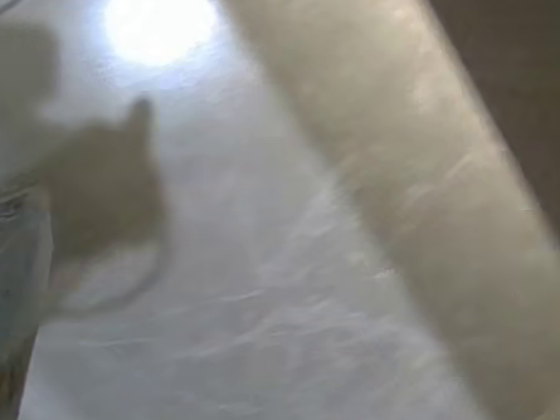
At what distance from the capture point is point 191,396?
26.83 inches

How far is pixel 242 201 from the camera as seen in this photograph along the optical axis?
2.157 ft

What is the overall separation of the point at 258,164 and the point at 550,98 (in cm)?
31.3

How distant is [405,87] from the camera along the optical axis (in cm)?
66.9

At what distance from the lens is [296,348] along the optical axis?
0.69 m

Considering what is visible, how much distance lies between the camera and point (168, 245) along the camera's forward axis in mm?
652

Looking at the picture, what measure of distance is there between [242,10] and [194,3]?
0.04 m

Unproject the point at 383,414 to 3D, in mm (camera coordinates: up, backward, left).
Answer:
(-184, -725, -91)

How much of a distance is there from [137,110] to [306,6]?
0.500 feet

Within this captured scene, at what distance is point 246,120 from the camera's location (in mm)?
646

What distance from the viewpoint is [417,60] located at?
0.67 meters

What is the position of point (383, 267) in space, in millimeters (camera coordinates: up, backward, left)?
(-49, -696, -86)

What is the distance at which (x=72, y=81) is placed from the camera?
2.005ft

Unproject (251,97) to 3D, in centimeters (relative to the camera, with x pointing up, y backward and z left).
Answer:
(8.7, -64.3, 2.5)

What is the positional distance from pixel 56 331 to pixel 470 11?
419 mm

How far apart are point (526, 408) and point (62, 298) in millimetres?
436

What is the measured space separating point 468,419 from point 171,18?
44.2 centimetres

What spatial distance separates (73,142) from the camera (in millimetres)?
620
